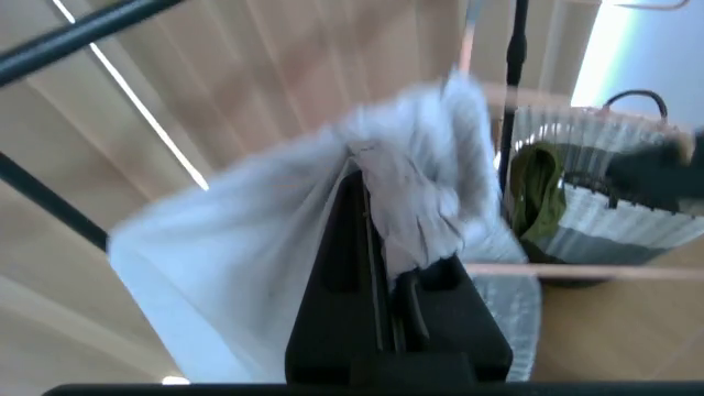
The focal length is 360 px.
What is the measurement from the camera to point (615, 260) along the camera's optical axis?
905 mm

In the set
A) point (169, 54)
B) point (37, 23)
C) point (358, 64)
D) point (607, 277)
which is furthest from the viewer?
point (607, 277)

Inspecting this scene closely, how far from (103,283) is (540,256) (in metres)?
1.108

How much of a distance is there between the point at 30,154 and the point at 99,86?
0.154m

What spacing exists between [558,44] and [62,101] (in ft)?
4.312

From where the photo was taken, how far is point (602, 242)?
0.868 meters

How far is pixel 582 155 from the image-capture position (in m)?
1.024

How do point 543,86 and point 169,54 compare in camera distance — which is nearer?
point 169,54

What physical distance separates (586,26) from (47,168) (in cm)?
148.3

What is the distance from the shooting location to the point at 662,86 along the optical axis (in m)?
1.149

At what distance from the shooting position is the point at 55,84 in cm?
54.6

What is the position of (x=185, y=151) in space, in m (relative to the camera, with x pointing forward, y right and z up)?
(0.677, -0.300, 0.083)

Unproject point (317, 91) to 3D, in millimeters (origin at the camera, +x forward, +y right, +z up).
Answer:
(779, -58, 225)

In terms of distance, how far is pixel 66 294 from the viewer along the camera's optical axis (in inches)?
28.86

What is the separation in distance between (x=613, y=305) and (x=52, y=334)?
4.737ft

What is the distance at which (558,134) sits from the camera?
1.014m

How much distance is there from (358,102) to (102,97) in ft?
1.674

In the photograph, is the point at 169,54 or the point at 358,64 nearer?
the point at 169,54

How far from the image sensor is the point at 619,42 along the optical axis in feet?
3.782

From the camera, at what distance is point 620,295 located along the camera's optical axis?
3.379 ft

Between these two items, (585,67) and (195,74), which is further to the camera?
(585,67)

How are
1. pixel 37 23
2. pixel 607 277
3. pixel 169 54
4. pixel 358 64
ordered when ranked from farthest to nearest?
pixel 607 277, pixel 358 64, pixel 169 54, pixel 37 23

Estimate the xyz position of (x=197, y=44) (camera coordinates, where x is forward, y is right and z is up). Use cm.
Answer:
(60.1, -24.6, 25.4)
